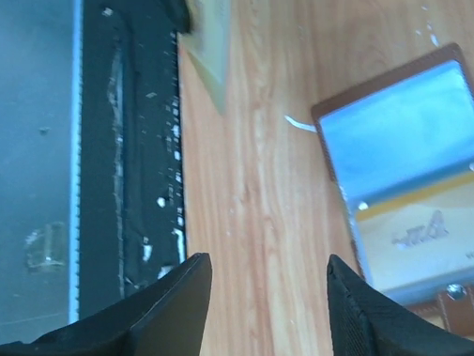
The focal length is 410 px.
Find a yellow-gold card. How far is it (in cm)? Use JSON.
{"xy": [443, 230], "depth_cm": 23.6}
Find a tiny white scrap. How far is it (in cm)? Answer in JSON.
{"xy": [297, 124], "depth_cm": 30.6}
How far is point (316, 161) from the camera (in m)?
0.295
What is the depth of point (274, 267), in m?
0.294
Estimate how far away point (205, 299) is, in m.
0.141
